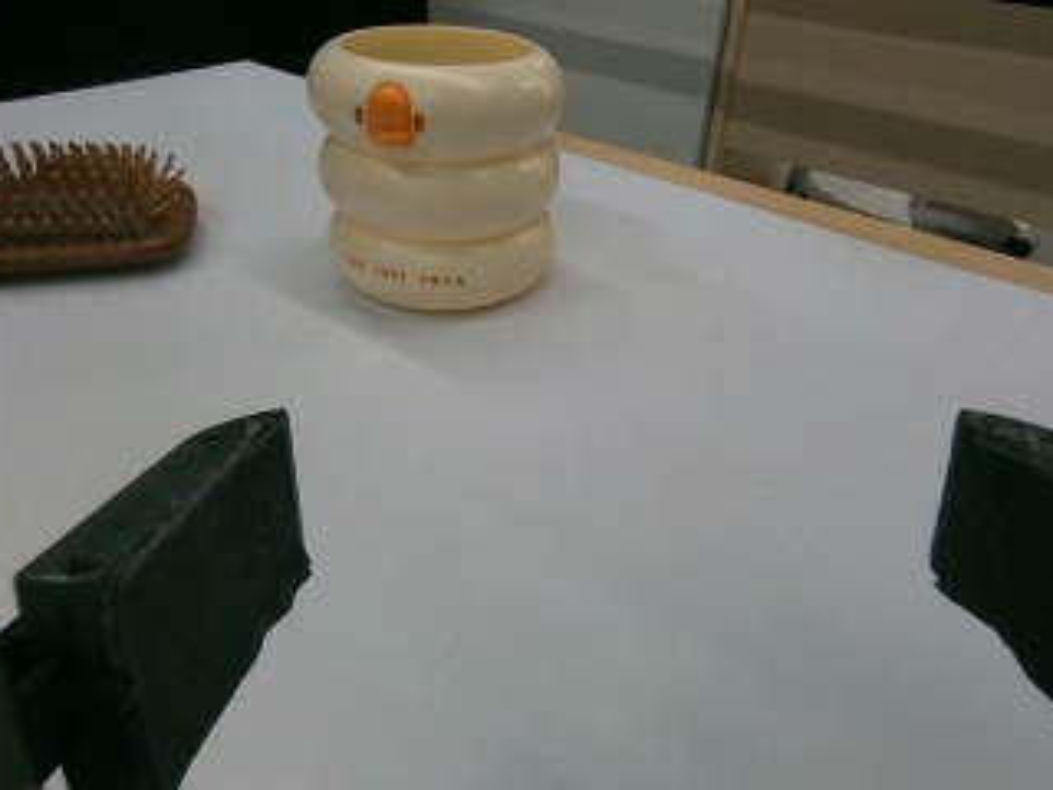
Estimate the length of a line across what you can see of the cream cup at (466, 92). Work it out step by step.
Actual size ≈ 9.8 cm
Opposite edges: (307, 92), (564, 92)
Size in pixels = 564 - 307 = 257 px
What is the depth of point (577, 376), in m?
0.276
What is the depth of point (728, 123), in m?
1.475
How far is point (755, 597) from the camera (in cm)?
19.6
